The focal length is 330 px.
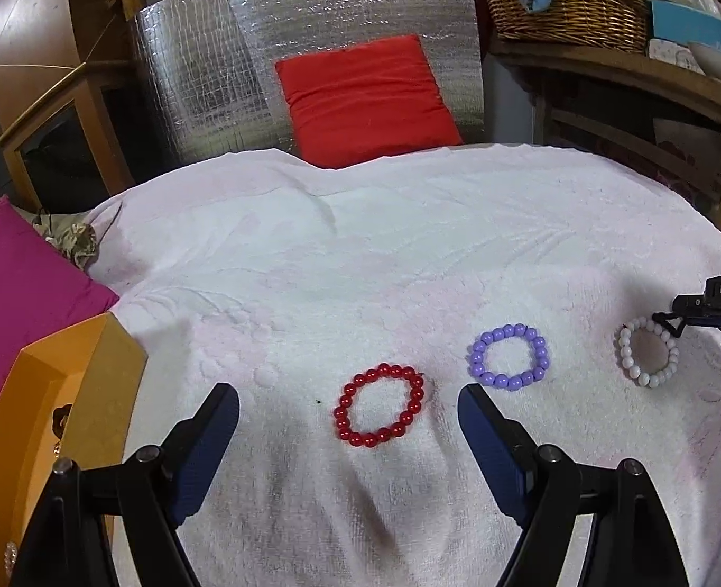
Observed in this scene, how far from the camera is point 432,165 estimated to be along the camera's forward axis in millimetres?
511

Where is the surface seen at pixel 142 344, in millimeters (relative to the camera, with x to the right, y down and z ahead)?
(-225, 52, 278)

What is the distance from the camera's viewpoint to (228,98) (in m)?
0.760

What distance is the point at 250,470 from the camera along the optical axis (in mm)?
174

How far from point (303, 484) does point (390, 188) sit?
0.397 metres

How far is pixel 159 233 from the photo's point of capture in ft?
1.494

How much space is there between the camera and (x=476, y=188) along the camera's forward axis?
0.416m

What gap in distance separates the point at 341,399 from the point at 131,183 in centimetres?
84.1

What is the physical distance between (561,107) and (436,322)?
1082mm

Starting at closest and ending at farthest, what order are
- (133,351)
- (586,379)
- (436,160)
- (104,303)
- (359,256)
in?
1. (586,379)
2. (133,351)
3. (359,256)
4. (104,303)
5. (436,160)

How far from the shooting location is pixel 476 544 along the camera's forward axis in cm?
12.1

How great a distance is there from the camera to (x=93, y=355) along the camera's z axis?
0.609 feet

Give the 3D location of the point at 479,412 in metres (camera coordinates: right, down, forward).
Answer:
(0.039, 0.038, 0.095)

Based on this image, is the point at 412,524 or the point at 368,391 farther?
the point at 368,391

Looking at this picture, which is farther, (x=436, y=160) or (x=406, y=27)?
(x=406, y=27)

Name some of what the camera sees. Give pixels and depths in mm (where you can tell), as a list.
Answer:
- wicker basket (568, 7)
- white towel (346, 255): 332 mm
- orange box (55, 414)
- red cushion (367, 97): 685 mm

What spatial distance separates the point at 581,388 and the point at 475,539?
0.119 metres

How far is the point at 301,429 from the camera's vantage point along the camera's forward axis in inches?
7.73
